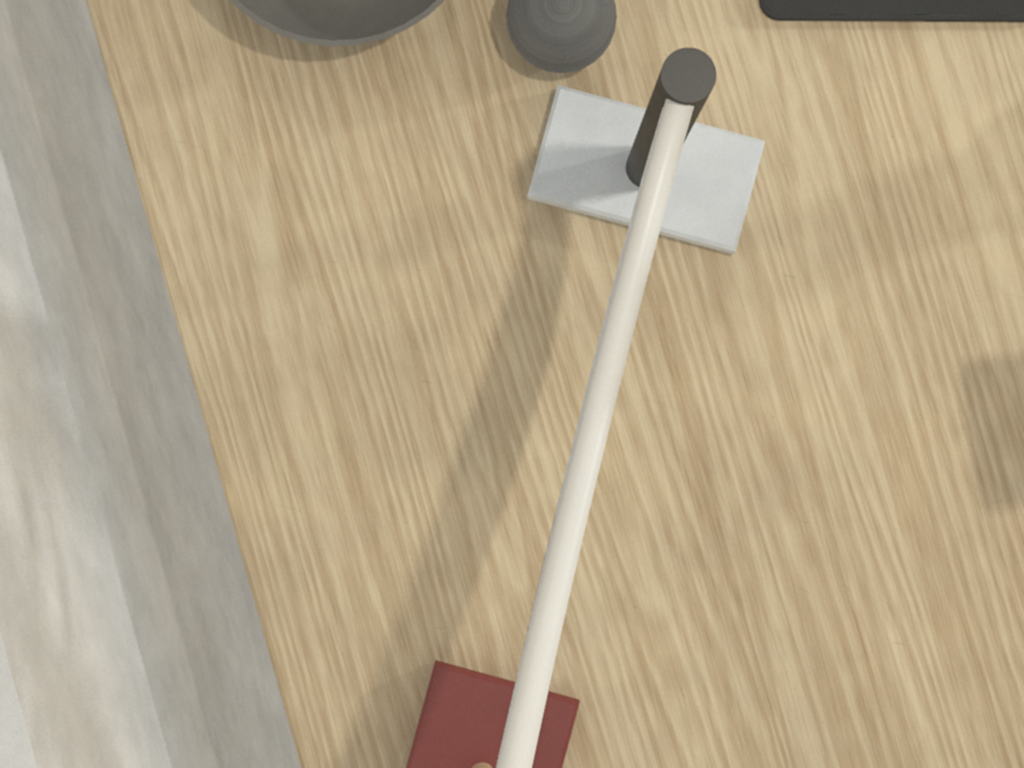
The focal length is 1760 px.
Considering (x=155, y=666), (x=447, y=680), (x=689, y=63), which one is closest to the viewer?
(x=689, y=63)

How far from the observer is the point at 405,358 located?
920 millimetres

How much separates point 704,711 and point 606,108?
31.7 centimetres

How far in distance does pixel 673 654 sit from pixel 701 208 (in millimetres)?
232

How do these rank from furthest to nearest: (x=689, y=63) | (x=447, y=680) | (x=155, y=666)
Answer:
(x=155, y=666) → (x=447, y=680) → (x=689, y=63)

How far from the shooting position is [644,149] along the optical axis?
2.681 ft

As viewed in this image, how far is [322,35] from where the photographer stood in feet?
2.935

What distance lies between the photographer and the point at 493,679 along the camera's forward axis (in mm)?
899

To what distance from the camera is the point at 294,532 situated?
0.916m

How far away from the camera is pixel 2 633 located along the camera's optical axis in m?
0.713

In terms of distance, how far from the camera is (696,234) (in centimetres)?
90.8

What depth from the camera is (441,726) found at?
89.6cm

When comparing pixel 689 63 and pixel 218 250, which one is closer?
pixel 689 63

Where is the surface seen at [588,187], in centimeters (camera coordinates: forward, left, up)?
(90.9, -4.0, 10.2)

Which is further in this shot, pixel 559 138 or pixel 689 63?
pixel 559 138

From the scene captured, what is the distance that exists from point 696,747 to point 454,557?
0.159 metres

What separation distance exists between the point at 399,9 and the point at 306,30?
5.0 centimetres

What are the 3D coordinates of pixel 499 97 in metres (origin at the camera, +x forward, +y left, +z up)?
(0.926, 0.007, 0.151)

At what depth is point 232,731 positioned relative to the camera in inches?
44.03

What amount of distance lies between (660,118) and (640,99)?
0.679 ft

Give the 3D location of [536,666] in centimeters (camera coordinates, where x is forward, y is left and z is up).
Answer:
(60.7, -0.8, -9.8)

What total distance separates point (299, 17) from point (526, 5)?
12.1 cm
